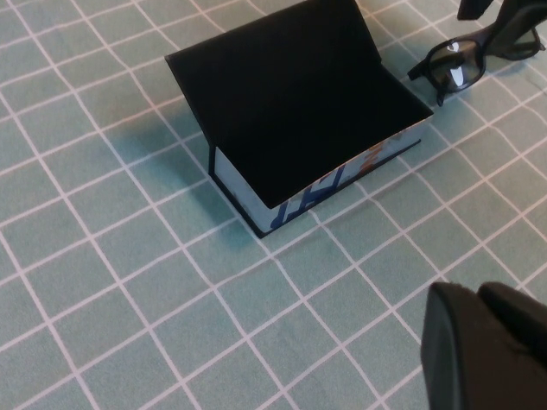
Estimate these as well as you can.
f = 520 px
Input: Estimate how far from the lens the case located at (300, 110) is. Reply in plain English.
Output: Relative to the camera, the case located at (300, 110) sits at a depth of 36.9 cm.
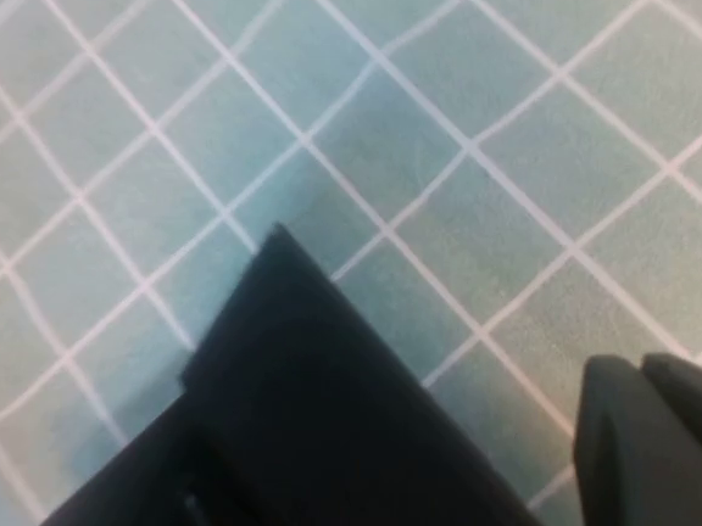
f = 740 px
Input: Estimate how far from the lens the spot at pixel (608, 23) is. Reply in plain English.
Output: Relative to the camera, the spot at pixel (608, 23) sits at a depth of 27.7 cm.
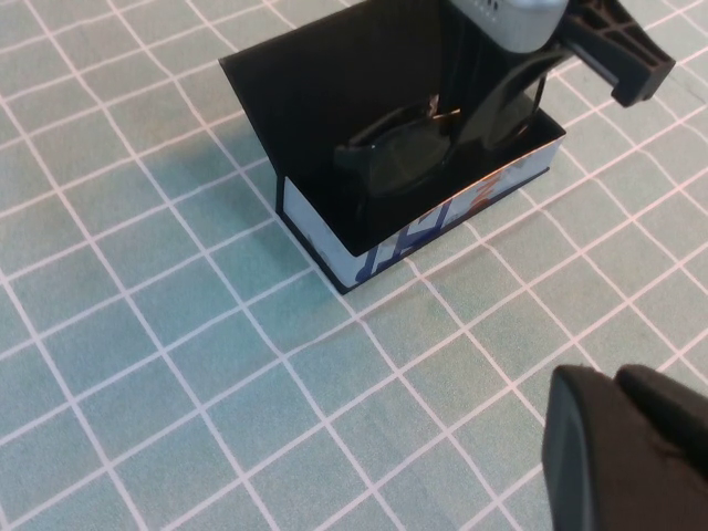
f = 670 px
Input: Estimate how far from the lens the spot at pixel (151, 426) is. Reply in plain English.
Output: Relative to the camera, the spot at pixel (151, 426) sits at a depth of 31.1 cm.
